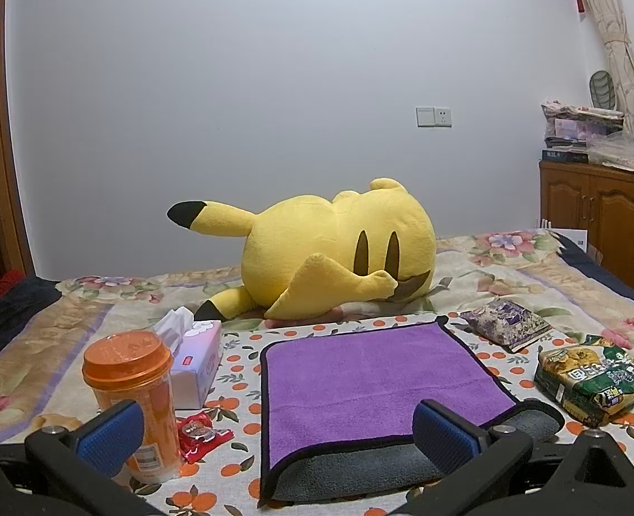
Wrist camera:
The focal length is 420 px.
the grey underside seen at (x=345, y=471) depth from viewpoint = 32 centimeters
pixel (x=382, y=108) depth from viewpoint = 179 centimeters
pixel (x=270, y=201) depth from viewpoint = 183 centimeters
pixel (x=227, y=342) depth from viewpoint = 66 centimeters
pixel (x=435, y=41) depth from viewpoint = 174 centimeters
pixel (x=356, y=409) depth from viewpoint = 45 centimeters
